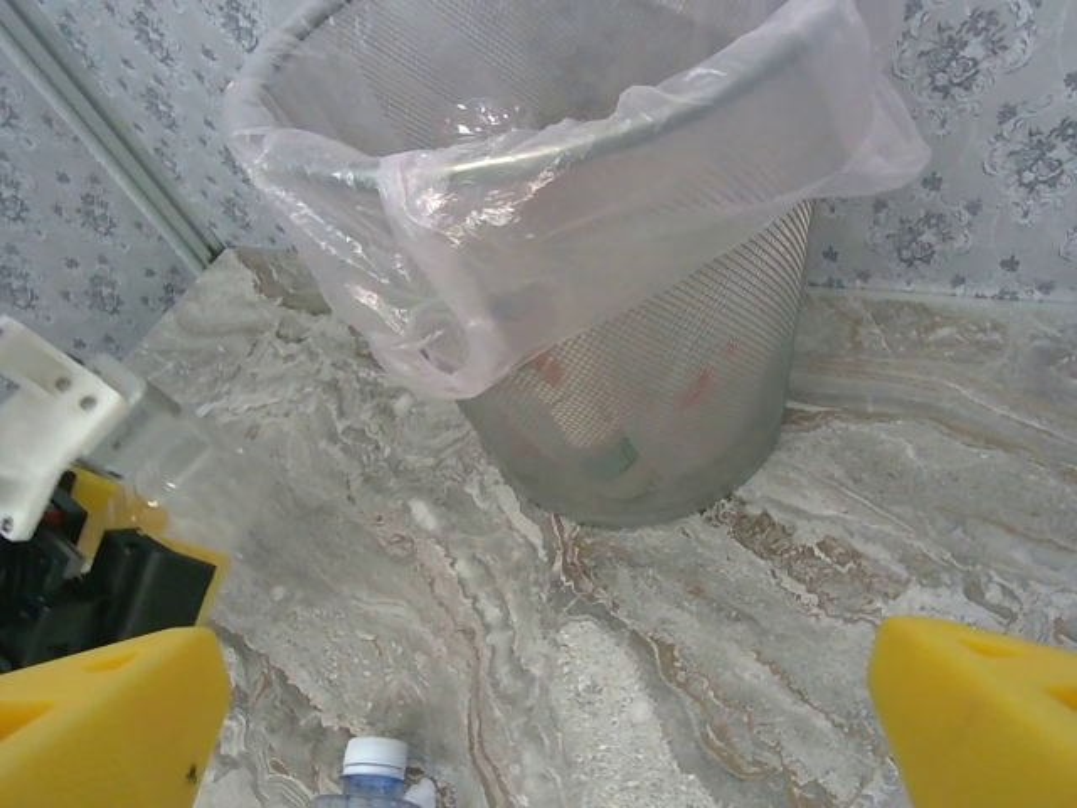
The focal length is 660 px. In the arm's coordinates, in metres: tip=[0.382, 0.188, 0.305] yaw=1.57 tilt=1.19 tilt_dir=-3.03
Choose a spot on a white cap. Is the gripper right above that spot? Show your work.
White cap: pixel (367, 756)
Spot straight below the gripper: below the picture
Error right in the picture ≈ -0.158 m
Error up in the picture ≈ 0.054 m
Picture right, in the arm's axes = (cos(yaw), sin(yaw)) = (cos(1.57), sin(1.57)) = (0.001, 1.000)
Picture up, in the arm's axes = (-sin(yaw), cos(yaw)) = (-1.000, 0.001)
Move = error right · picture right + error up · picture up = -0.158 · (0.001, 1.000) + 0.054 · (-1.000, 0.001) = (-0.054, -0.158) m
New position = tip + move = (0.382, 0.188) + (-0.054, -0.158) = (0.328, 0.030) m
Length of the move = √((-0.054)² + (-0.158)²) = 0.167 m
Lined up (within 0.02 m)? 0.167 ≥ 0.02, so no
